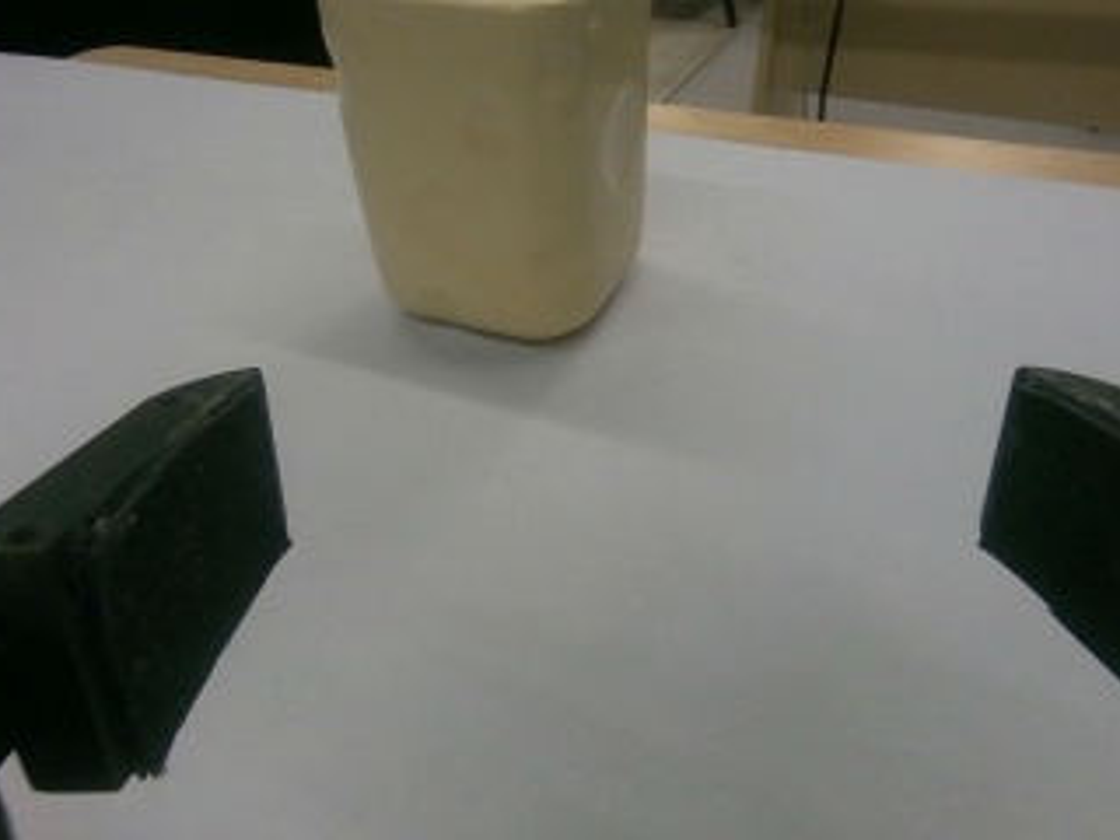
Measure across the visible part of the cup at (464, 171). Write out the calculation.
Physical size ~ 9.7 cm
Endpoints: (355, 171), (642, 171)
Apparent size = 642 - 355 = 287 px
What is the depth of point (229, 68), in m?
0.584
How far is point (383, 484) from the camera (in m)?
0.222
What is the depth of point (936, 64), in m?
1.362
